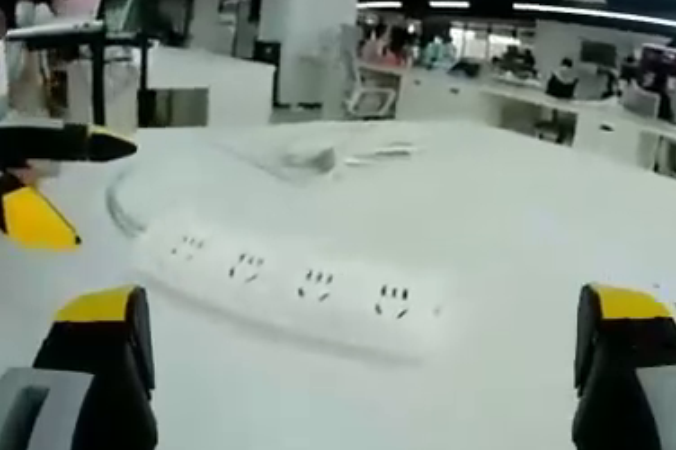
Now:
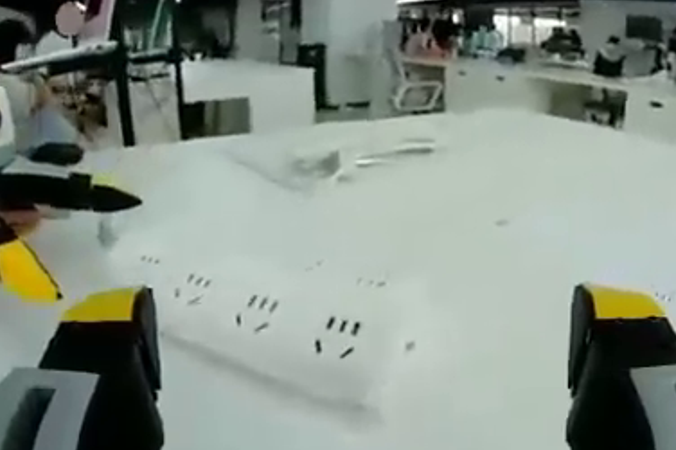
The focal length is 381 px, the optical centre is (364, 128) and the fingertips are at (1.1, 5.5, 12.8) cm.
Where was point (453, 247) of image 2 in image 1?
[447, 241]
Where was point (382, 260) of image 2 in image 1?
[382, 251]
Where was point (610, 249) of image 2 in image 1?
[592, 254]
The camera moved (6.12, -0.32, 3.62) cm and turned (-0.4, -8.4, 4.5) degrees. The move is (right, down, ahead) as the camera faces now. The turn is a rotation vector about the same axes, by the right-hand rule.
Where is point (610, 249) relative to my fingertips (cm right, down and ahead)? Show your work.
Same point in image 1: (592, 254)
Lens distortion: too large to triangulate
Estimated depth ≈ 26.3 cm
Right of the camera ≈ 20.9 cm
Down from the camera ≈ 10.3 cm
From the fingertips = (right, down, depth) - fingertips = (20.9, 10.3, 26.3) - (1.1, 5.5, 12.8) = (19.8, 4.8, 13.5) cm
Between the fingers? no
